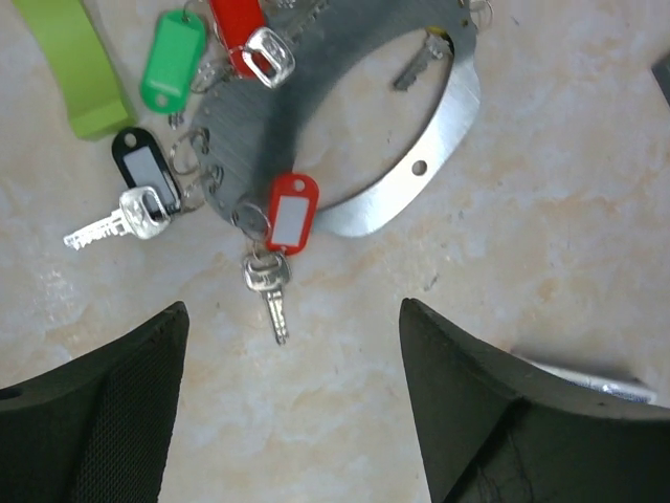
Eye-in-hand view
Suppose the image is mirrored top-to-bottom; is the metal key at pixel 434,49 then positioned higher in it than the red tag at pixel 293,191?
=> No
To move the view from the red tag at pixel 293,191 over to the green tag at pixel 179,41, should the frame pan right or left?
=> Left
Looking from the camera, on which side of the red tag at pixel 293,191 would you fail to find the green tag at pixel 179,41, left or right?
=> Right
